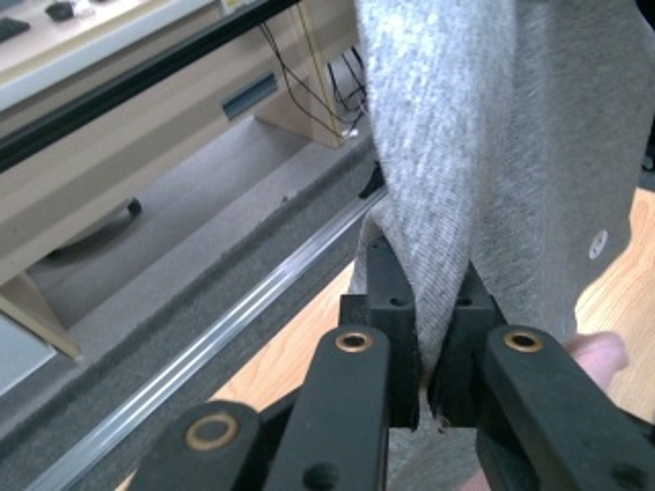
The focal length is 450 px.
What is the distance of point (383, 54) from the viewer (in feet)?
0.265

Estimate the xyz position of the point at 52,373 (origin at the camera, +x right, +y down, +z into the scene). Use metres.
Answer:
(-0.793, 0.371, 1.351)

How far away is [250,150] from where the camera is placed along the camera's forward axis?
1914 mm

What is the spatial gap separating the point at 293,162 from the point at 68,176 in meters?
0.803

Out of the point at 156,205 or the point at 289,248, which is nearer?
the point at 289,248

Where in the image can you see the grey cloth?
[502, 154]

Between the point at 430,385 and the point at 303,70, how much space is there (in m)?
1.598

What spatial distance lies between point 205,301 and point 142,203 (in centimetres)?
67.8

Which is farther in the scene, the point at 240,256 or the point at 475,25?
the point at 240,256

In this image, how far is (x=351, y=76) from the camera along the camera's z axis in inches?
82.17

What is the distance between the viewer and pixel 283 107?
1.832m

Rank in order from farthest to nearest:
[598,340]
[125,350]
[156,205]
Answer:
[156,205], [125,350], [598,340]

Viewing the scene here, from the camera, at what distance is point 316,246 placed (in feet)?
4.700

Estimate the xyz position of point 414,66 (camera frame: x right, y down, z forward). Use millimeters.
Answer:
(16, -33, 79)

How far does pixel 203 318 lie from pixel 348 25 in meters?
1.130

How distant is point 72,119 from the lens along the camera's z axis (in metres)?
0.828

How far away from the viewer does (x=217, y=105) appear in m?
1.387

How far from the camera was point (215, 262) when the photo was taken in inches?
59.16
